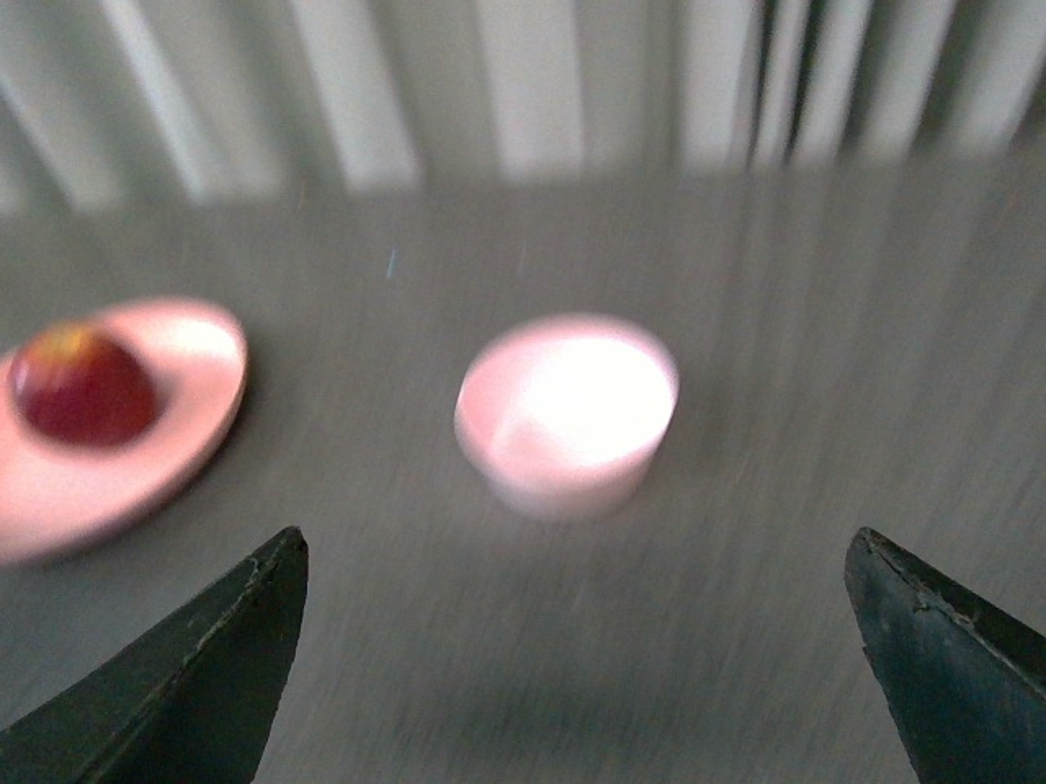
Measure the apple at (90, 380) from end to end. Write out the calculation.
Physical span ≈ 6.9 cm
Edges: (40, 431), (124, 347)
Span in pixels = sqrt((124 - 40)^2 + (431 - 347)^2) = 119 px
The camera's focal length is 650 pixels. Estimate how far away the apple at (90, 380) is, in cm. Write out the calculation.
Depth = focal length * physical span / span in pixels = 650 * 6.9 / 119 = 37.7 cm
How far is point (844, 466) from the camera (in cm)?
35.7
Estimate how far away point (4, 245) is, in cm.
67.1
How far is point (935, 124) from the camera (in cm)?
63.1
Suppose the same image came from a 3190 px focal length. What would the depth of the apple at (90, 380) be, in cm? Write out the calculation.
Depth = focal length * physical span / span in pixels = 3190 * 6.9 / 119 = 185.0 cm
